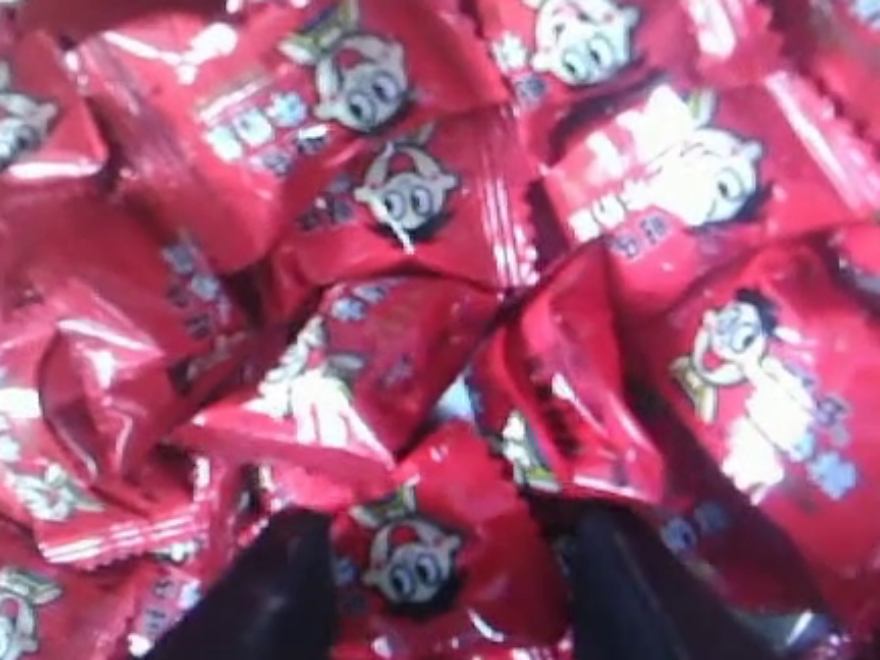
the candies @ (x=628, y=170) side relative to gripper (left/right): right
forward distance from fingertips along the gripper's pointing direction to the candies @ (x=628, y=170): 0.008 metres
